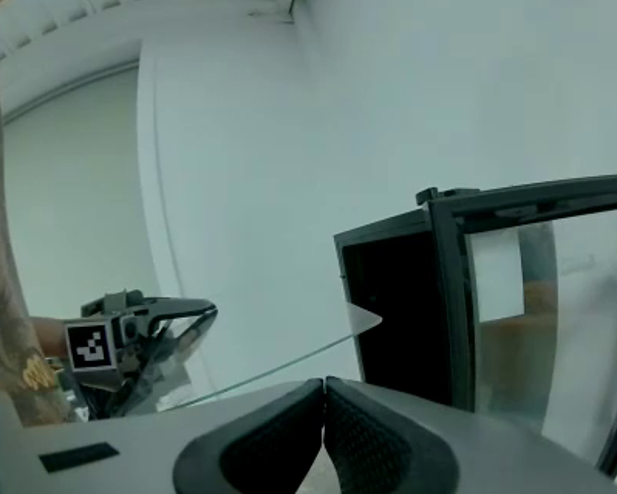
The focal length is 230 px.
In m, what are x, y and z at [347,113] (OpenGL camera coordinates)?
(0.177, 0.642, -1.036)

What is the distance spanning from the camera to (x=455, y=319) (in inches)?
7.81

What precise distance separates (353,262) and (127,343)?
1.549 feet

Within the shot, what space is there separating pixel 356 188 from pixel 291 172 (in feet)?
1.13

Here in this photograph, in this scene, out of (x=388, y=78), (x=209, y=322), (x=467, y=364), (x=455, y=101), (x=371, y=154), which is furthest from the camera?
(x=371, y=154)

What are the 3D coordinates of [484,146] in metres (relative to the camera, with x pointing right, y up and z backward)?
(0.462, 0.274, -0.501)

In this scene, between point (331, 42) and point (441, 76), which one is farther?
point (331, 42)

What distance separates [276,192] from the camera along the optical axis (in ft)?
3.81

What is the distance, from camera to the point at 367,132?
0.94 m

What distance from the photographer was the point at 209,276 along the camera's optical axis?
3.500 feet

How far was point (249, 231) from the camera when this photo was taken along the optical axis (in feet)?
3.68

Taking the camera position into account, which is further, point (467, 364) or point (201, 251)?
point (201, 251)

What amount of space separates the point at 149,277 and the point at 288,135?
1.04 metres

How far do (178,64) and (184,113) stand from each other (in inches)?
14.00

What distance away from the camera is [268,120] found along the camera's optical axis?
117.0 cm

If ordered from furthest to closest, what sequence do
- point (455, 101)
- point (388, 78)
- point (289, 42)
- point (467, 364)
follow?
point (289, 42) > point (388, 78) > point (455, 101) > point (467, 364)

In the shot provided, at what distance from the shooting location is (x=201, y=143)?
108.5cm

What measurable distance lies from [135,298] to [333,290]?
101.1 cm

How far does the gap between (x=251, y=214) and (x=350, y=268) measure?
2.339 ft

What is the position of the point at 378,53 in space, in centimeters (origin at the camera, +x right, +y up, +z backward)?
(26.1, 77.3, -76.1)

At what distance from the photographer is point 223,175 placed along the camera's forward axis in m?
1.10

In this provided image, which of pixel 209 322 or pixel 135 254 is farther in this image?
pixel 135 254

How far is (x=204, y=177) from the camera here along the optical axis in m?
1.08
